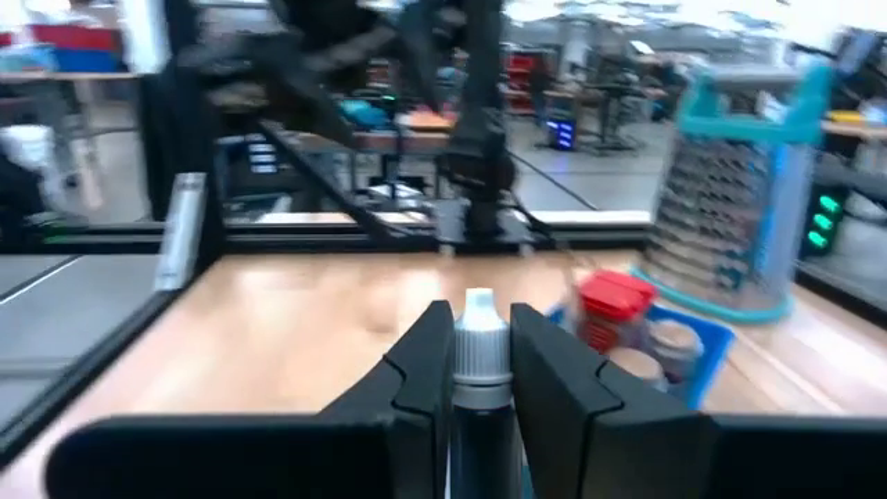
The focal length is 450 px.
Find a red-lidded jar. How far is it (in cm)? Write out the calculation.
Position in the image: (617, 297)
Edge pixels: (580, 305), (645, 321)
Size in the image = sqrt((645 - 580)^2 + (321 - 305)^2) = 67 px
Real size: about 4.5 cm
Distance from the camera = focal length * real size / size in the image = 450 * 4.5 / 67 = 30.2 cm
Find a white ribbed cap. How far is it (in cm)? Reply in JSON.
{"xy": [481, 362], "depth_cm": 9.4}
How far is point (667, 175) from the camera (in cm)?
50.3
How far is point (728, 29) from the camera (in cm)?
464.7
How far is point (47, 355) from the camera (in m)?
1.833
